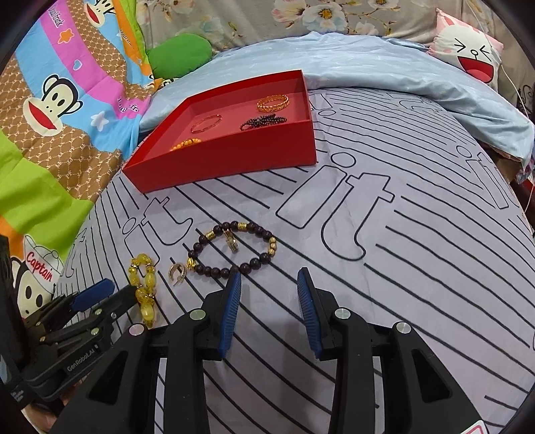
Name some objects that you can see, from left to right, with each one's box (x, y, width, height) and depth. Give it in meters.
red box: [123, 70, 194, 123], 0.195 m
yellow bead bracelet: [128, 253, 28, 75], 0.144 m
gold earring: [169, 263, 18, 23], 0.164 m
gold earring: [224, 230, 14, 23], 0.156 m
black bead bracelet: [240, 114, 47, 17], 0.262 m
gold bangle: [257, 94, 32, 19], 0.301 m

